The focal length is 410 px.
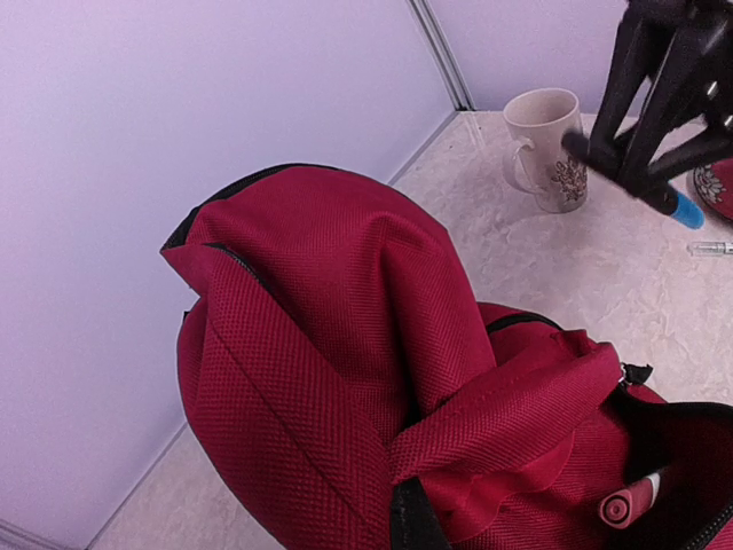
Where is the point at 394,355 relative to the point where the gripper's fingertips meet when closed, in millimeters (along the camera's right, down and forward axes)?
(7, -25, 35)

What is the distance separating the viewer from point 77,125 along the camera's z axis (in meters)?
0.390

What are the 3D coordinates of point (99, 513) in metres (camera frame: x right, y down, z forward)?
(-0.446, 0.395, 0.485)

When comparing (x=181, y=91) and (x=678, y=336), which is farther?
(x=181, y=91)

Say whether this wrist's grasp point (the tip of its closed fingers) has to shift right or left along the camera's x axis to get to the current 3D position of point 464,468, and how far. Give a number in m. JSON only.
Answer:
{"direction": "right", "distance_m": 0.022}

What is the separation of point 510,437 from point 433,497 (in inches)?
0.97

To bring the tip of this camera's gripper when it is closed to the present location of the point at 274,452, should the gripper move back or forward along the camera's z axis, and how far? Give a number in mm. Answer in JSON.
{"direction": "back", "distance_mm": 25}

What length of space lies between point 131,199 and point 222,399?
1.616 feet

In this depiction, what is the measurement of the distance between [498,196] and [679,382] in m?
0.361

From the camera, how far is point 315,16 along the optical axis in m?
0.566

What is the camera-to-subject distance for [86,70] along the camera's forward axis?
377 mm

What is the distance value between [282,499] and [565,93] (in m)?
0.494

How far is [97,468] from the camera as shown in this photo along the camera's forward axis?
1.577 ft

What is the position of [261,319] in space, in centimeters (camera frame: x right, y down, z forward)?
(-2.3, 0.9, 8.6)

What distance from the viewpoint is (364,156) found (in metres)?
0.699

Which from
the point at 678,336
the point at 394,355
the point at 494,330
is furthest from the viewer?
the point at 678,336

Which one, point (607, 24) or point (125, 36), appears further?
point (607, 24)

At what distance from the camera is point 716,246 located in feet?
1.077

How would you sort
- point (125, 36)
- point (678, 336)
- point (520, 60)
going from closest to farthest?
point (678, 336), point (125, 36), point (520, 60)

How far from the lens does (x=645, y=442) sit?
130 millimetres

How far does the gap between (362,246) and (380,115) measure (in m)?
0.628

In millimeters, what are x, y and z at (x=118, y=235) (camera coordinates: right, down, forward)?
(-327, -53, 461)

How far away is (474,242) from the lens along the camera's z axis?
51.9 cm

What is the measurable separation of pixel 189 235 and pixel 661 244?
459mm

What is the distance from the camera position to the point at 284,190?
0.560 ft

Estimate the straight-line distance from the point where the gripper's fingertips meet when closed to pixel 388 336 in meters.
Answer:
0.049

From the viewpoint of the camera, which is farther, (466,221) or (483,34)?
(483,34)
